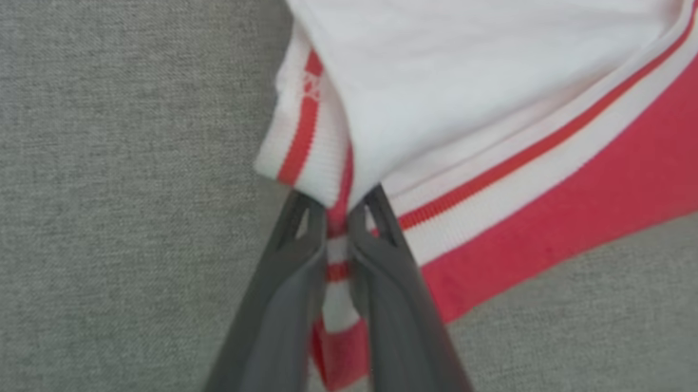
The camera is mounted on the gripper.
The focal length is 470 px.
What is the distance between the camera and the spot at pixel 481,345, in cm? No need to be exact. Say it as you would aloud.
Answer: Sixteen centimetres.
Quick one: depth of the spot at pixel 691,369, in cm? No need to be exact. Say it as you would aloud.
Answer: Seventeen centimetres.
How much distance separates the camera from the spot at pixel 186,138, in cm? No need to be exact. Say it as you would aloud.
Answer: Fourteen centimetres.
The spot at pixel 606,213 — depth, in cm? No need to be exact. Say it as you would aloud.
Answer: Seventeen centimetres.
What's the depth to the spot at pixel 637,263, in cm? No need to be exact. Say it as you would aloud.
Answer: Seventeen centimetres.
So how far is the spot at pixel 186,138 from the spot at pixel 606,213, in cm? No need to be exact. Say it as you would aloud.
Answer: Fourteen centimetres.
Can you tell how far the spot at pixel 235,128 is from the camera, in cm? No need to be exact. Say it as you would aloud.
Answer: Fourteen centimetres.
how far between the spot at pixel 191,266 and the spot at pixel 481,345
(Unit: cm) No need to be exact. Say it as you would aloud.
Answer: Ten centimetres.
